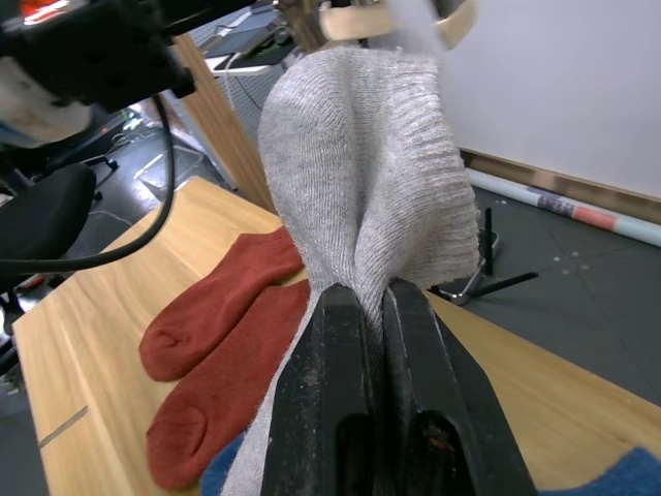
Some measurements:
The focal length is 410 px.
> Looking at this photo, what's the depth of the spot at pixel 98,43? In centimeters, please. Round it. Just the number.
13
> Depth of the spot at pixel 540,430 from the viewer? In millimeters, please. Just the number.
210
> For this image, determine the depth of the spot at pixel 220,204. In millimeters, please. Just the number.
492
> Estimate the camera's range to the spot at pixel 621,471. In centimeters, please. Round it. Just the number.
18
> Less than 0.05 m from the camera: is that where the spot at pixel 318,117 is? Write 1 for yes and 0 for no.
0
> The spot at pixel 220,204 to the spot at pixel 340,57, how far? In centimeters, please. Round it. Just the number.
40
